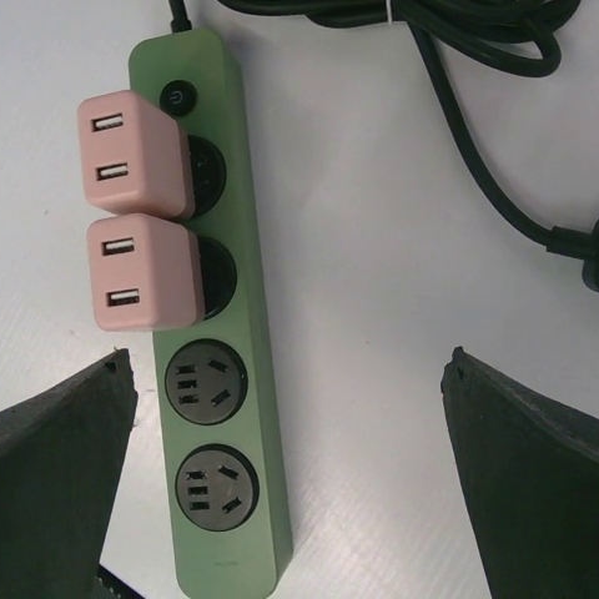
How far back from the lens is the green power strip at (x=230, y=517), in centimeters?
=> Approx. 22.4 centimeters.
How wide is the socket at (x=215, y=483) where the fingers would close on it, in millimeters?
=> Approx. 36 millimeters.
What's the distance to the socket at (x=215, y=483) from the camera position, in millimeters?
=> Approx. 225 millimeters.
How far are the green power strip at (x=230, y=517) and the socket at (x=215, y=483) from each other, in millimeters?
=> Approx. 15 millimeters.
